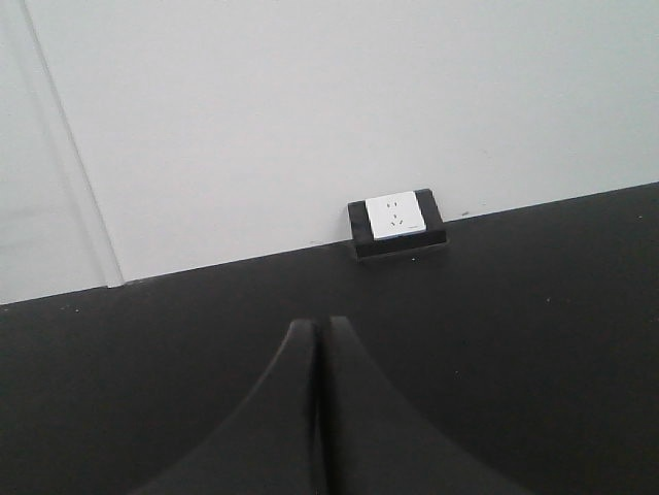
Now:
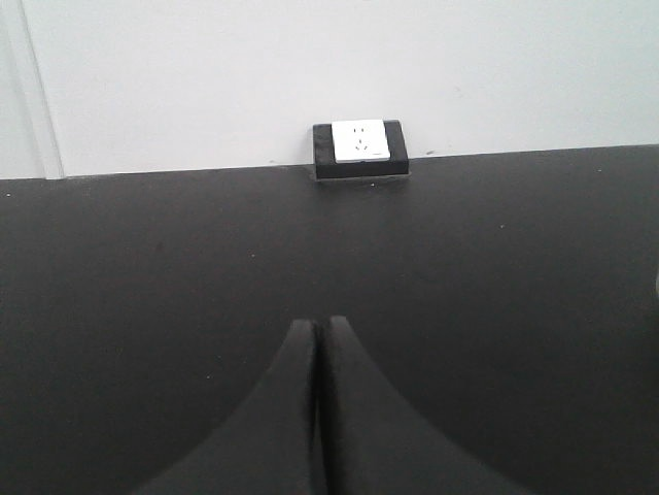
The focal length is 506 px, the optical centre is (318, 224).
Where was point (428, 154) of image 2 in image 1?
[464, 215]
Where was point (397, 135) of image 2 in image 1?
[430, 204]
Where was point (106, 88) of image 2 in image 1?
[154, 198]
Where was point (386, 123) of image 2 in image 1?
[418, 193]
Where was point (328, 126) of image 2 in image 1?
[362, 203]
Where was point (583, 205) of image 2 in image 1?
[627, 263]
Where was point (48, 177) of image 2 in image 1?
[110, 285]
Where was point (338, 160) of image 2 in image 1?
[376, 238]
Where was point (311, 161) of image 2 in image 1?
[350, 239]
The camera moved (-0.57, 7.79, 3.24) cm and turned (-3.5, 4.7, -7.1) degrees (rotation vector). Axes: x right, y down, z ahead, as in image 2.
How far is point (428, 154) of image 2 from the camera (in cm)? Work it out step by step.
Same point in image 1: (464, 215)
Lens distortion: small
Without the rotation = (464, 215) rotated by (3.5, -4.7, 7.1) degrees = (422, 200)
Disparity in y = 200 - 154 = 46 px
Pixels from centre = 200 - 224 = -24 px
Depth = (focal length * move down - pixels from centre * move ahead) / disparity = (506 * 7.79 - (-24) * 3.24) / 46 = (3941.74 - (-77.76)) / 46 = 4019.5 / 46 = 87.4 cm
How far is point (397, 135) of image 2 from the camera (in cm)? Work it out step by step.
Same point in image 1: (430, 204)
Lens distortion: small
Without the rotation = (430, 204) rotated by (3.5, -4.7, 7.1) degrees = (391, 185)
Disparity in y = 185 - 135 = 50 px
Pixels from centre = 185 - 224 = -39 px
Depth = (focal length * move down - pixels from centre * move ahead) / disparity = (506 * 7.79 - (-39) * 3.24) / 50 = (3941.74 - (-126.36)) / 50 = 4068.1 / 50 = 81.4 cm
